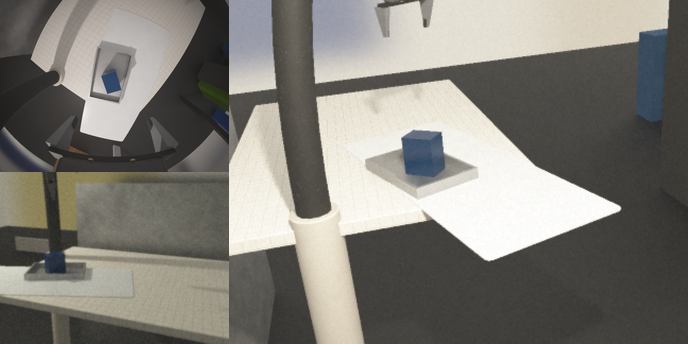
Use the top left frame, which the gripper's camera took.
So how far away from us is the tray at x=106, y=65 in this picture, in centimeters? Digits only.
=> 37.8
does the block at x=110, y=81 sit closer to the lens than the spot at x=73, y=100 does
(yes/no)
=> yes
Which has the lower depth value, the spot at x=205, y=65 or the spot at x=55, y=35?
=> spot at x=55, y=35
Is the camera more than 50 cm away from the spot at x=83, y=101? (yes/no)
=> yes
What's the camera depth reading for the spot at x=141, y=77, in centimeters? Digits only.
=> 40.0
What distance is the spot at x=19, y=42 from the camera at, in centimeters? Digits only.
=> 26.1
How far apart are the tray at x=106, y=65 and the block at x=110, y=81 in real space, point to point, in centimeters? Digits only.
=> 9.7
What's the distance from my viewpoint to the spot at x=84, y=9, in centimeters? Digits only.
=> 29.8
